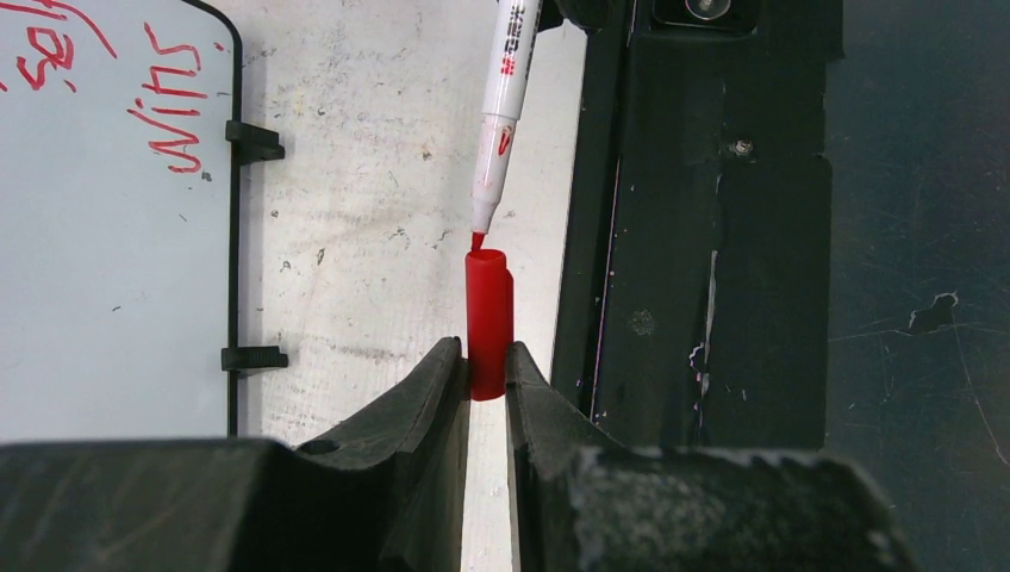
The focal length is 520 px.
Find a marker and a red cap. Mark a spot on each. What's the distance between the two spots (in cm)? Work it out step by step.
Marker: at (517, 24), depth ≈ 11.8 cm
Red cap: at (488, 279), depth ≈ 13.4 cm
Difference across the image ≈ 5.9 cm
Depth difference = 13.4 - 11.8 = 1.6 cm
Straight-line distance = sqrt(difference across the image^2 + depth difference^2) = sqrt(5.9^2 + 1.6^2) = 6.1 cm
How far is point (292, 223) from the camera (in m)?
0.342
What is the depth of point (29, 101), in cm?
25.2
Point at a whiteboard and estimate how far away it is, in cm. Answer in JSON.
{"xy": [117, 66], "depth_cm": 28.4}
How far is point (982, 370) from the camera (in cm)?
30.0
